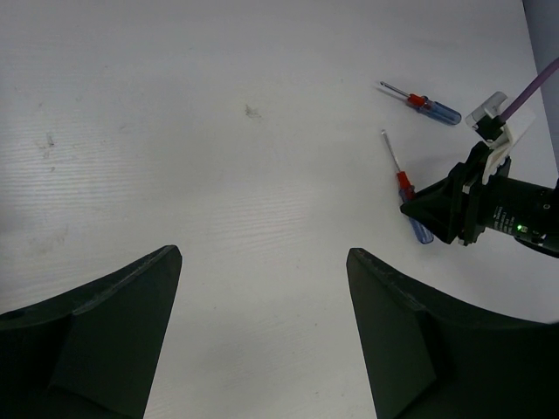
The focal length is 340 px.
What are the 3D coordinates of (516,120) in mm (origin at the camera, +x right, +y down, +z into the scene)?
(218, -85, 305)

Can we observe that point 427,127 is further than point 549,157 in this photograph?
No

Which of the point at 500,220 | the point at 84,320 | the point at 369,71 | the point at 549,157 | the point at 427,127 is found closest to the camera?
the point at 84,320

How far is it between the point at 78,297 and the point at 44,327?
0.026m

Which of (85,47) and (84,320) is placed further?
(85,47)

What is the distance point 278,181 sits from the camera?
0.379 meters

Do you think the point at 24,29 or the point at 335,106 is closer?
the point at 24,29

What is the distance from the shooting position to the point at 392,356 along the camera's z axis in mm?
94

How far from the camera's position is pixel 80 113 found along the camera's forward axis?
0.984 feet

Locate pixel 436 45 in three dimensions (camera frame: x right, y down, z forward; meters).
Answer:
(0.248, -0.262, 0.523)

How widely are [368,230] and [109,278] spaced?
0.363 m

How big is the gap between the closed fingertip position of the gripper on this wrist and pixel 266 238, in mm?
216

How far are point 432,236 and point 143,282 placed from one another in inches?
17.12

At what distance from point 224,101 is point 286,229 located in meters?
0.152

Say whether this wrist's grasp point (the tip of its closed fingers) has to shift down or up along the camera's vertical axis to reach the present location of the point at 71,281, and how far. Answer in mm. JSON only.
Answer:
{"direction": "down", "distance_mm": 39}

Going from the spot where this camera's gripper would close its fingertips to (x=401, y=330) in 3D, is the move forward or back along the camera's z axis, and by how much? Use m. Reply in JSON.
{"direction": "back", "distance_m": 0.063}

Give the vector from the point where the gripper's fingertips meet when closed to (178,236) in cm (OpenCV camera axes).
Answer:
(-8.7, 0.4, 17.6)

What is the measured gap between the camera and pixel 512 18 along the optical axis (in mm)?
627

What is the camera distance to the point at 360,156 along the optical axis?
0.433 m

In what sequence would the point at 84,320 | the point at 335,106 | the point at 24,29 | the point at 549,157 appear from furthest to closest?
the point at 549,157
the point at 335,106
the point at 24,29
the point at 84,320

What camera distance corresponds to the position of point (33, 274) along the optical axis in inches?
10.74

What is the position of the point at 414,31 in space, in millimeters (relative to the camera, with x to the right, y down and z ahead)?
(207, -273, 504)

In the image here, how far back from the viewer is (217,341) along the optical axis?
1.086ft

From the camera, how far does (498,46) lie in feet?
1.963

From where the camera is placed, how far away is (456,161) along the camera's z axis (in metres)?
0.513

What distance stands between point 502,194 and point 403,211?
0.412 feet

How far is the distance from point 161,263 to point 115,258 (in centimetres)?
20.0
